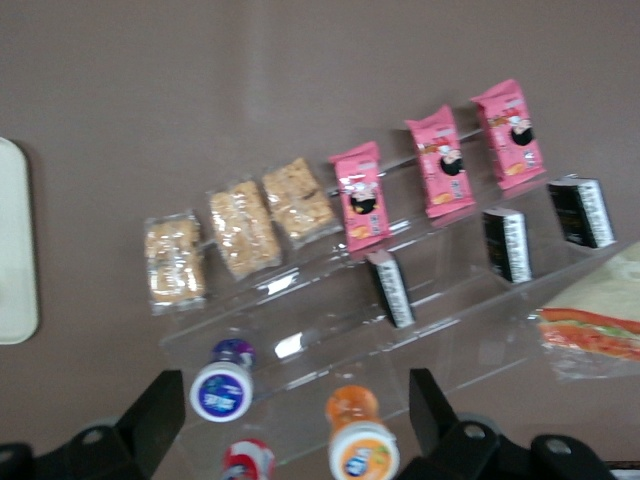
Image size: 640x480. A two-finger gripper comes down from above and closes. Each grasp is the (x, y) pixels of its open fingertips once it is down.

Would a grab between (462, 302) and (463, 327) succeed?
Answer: No

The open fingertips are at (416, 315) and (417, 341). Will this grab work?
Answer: Yes

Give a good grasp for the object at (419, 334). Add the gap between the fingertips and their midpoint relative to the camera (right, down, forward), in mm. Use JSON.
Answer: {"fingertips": [[420, 316], [421, 340]], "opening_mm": 28, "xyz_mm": [108, 99, 433]}

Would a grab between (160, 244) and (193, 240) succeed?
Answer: No

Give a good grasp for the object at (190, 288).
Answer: [[145, 267], [213, 253]]

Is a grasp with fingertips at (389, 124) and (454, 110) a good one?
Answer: No

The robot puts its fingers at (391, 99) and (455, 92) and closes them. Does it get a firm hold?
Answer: No

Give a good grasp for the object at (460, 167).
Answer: [[404, 184], [467, 164]]

